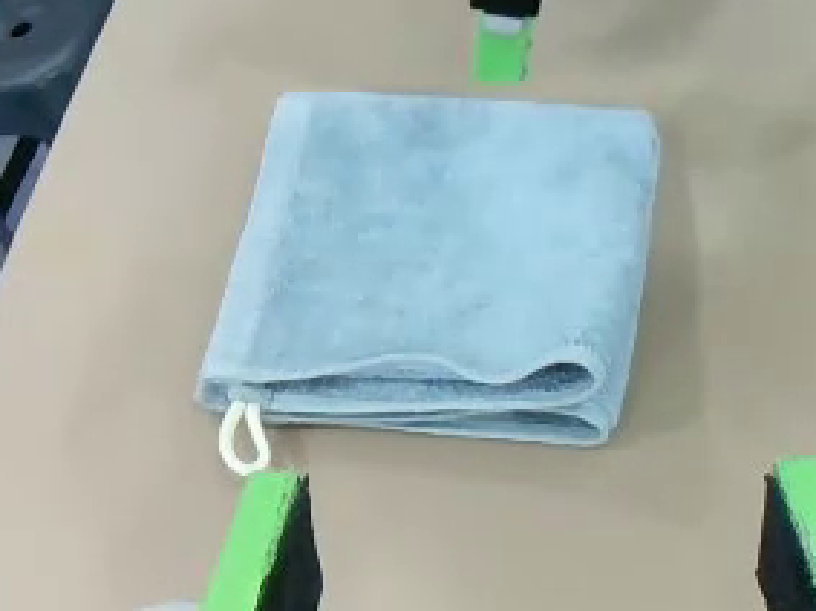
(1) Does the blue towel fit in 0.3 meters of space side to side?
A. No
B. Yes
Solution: B
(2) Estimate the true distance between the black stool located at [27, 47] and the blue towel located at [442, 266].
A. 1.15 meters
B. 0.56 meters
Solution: A
